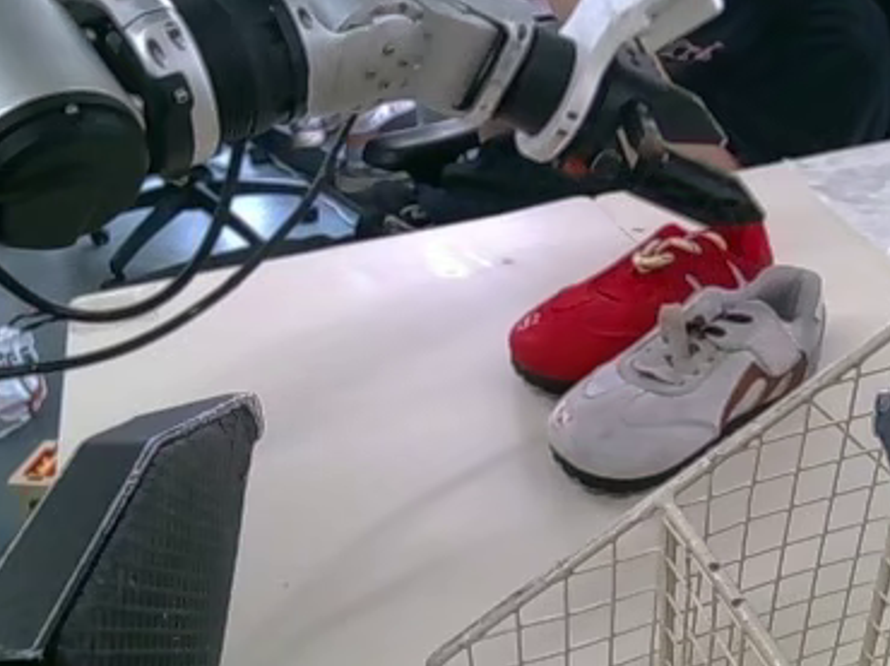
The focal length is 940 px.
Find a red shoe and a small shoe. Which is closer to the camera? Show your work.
Red shoe: pixel (600, 316), depth ≈ 50.9 cm
Small shoe: pixel (727, 352), depth ≈ 45.2 cm
Depths: 45.2 < 50.9
Answer: small shoe
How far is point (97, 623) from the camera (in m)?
0.064
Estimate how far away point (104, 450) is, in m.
0.076
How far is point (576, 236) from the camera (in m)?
0.674
